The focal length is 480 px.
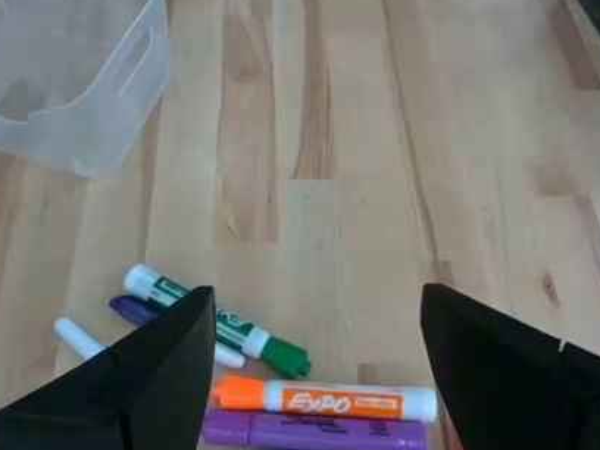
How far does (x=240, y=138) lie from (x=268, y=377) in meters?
0.172

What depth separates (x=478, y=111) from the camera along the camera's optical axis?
374 mm

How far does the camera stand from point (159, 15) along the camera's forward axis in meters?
0.321

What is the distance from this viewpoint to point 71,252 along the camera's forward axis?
0.305 metres

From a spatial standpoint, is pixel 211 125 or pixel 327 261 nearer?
pixel 327 261

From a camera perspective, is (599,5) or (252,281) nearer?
(252,281)

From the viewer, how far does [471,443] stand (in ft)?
0.285

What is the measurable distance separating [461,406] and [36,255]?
0.293 m

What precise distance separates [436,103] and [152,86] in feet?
0.708

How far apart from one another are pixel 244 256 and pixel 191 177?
73 millimetres

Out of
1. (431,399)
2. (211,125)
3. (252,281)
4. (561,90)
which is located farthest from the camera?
(561,90)

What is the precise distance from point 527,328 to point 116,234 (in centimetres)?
27.9

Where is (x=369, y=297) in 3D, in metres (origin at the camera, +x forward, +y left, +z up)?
(0.300, -0.043, -0.045)

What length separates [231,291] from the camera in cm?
29.8

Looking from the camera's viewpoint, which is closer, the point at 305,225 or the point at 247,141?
the point at 305,225

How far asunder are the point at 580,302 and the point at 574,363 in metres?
0.273

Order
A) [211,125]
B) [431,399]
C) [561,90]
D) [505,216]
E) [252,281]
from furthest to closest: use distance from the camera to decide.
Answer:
[561,90] → [211,125] → [505,216] → [252,281] → [431,399]

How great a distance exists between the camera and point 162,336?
7.8 cm

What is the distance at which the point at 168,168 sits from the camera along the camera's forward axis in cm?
33.8

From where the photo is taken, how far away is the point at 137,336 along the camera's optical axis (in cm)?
7.8

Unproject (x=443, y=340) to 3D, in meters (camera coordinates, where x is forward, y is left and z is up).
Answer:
(0.096, -0.028, -0.023)

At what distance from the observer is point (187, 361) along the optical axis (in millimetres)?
80

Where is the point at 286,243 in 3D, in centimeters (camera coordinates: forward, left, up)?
(31.5, 1.0, -1.2)
